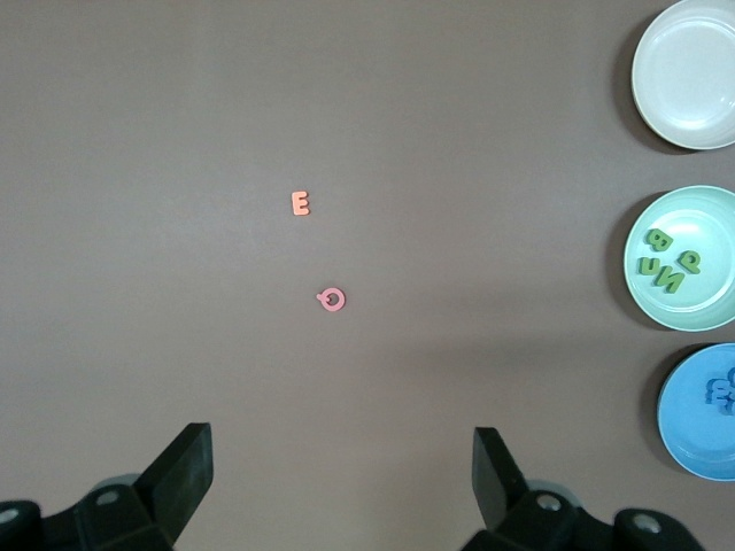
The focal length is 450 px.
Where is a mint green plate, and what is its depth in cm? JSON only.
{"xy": [690, 220], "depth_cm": 61.5}
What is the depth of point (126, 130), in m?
0.608
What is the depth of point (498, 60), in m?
0.603
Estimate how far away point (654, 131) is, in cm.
61.0
